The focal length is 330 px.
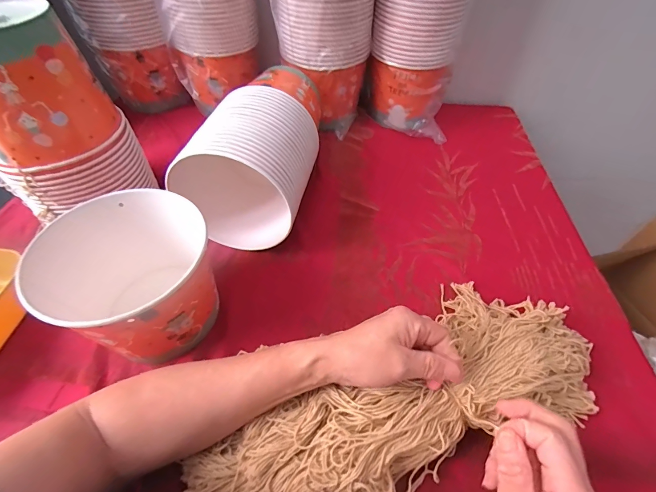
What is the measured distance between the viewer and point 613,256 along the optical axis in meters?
0.731

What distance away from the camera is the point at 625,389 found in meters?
0.379

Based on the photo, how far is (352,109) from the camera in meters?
0.693

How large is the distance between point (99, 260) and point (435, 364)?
0.400 metres

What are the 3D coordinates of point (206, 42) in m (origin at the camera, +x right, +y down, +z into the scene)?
(-0.223, -0.373, 0.605)

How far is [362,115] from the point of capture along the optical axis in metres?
0.737

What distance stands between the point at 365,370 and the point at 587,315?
0.351 metres

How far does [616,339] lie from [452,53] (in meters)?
0.522

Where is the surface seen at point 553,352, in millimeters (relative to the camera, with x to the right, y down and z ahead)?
(229, 107, 333)

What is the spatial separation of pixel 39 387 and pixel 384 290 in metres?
0.418

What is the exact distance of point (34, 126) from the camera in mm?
372

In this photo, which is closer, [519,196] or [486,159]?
[519,196]

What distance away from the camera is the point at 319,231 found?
512mm

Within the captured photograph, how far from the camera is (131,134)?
1.571ft

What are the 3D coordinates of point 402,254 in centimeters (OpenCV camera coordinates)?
(11.1, 1.3, 48.9)

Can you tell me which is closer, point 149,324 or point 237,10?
point 149,324

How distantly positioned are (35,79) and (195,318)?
0.308 metres

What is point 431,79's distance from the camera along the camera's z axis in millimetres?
620

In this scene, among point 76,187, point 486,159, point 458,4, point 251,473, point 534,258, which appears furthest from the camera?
point 486,159

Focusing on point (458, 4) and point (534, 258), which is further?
point (458, 4)

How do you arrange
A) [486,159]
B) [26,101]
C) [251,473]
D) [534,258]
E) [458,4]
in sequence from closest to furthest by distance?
[251,473]
[26,101]
[534,258]
[458,4]
[486,159]

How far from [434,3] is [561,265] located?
463mm

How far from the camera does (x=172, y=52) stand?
0.616 m
